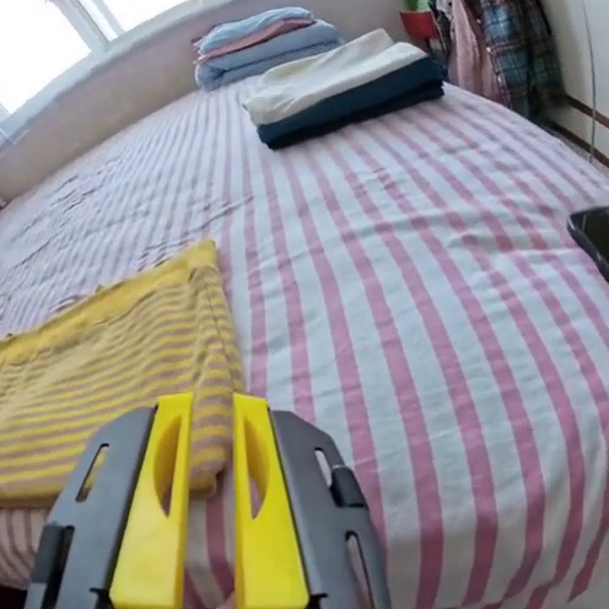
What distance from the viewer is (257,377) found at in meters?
0.39

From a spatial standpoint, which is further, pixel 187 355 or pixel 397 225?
pixel 397 225

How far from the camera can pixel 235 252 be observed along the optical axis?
0.60 meters

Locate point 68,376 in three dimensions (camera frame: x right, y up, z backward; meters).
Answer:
(-0.379, -0.101, -0.458)

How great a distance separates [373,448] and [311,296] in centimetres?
22.0

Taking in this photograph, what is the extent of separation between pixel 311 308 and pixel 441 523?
0.933 ft

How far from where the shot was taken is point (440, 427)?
29.9 centimetres

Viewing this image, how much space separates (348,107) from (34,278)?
1073 mm

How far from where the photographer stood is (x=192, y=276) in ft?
1.72

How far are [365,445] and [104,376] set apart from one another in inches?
14.71

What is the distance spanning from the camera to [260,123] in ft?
2.79

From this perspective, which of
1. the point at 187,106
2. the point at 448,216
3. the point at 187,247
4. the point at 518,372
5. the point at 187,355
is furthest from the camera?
the point at 187,106

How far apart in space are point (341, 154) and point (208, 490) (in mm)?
696

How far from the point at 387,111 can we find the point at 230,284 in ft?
2.12

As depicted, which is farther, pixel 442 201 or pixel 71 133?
pixel 71 133

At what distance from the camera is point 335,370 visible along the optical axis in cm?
36.7

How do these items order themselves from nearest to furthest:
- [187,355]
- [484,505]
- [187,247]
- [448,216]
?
1. [484,505]
2. [187,355]
3. [448,216]
4. [187,247]

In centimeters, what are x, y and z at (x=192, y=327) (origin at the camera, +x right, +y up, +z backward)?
(-14.9, -2.7, -44.5)

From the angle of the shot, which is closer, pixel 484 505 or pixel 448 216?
pixel 484 505

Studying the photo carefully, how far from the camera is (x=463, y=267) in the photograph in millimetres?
431

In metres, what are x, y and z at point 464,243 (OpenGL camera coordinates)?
(0.217, 0.089, -0.459)

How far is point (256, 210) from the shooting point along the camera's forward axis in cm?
67.6

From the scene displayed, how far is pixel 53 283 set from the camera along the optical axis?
820 mm
